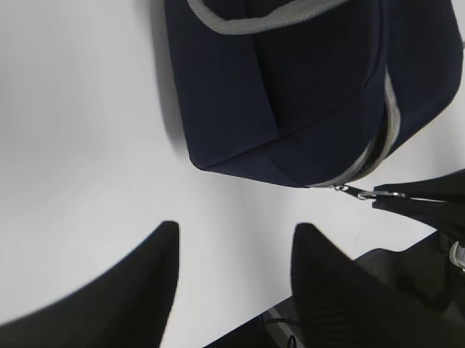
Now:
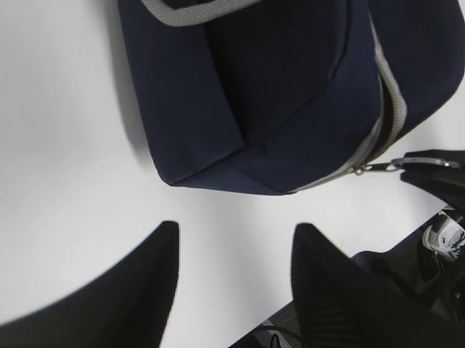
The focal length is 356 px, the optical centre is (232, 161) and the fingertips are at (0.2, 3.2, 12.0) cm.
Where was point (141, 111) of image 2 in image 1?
[178, 104]
